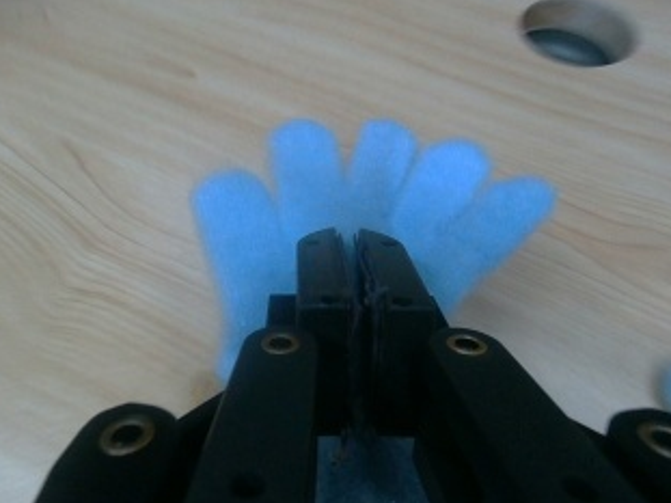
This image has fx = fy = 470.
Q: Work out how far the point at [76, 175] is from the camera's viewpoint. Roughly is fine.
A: 18cm.
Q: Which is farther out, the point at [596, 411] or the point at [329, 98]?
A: The point at [329, 98].
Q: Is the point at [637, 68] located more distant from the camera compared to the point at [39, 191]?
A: Yes.
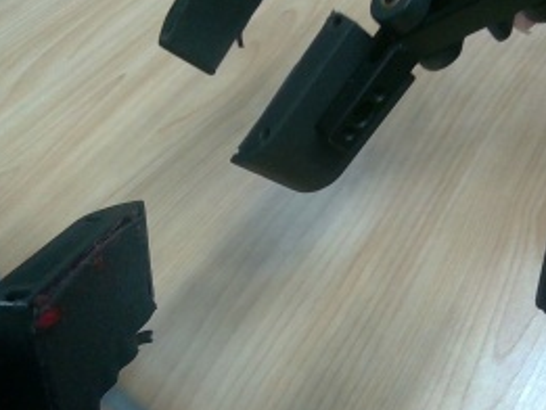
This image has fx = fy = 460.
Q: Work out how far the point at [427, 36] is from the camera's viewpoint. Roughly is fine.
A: 9cm.
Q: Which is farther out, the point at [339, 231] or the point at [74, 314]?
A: The point at [339, 231].
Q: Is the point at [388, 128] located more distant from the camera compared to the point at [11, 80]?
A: No.
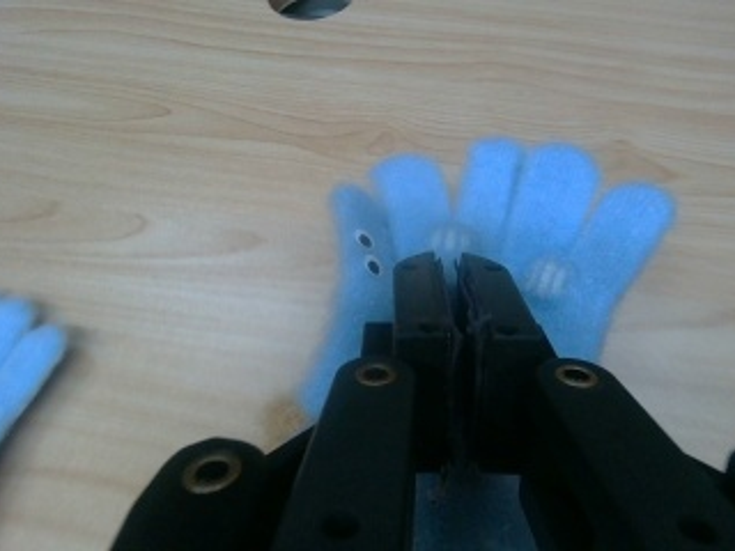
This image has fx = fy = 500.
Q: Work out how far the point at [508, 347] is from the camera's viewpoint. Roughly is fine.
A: 8cm.
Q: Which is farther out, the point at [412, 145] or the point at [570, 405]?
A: The point at [412, 145].
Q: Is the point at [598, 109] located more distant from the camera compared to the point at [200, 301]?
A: Yes.
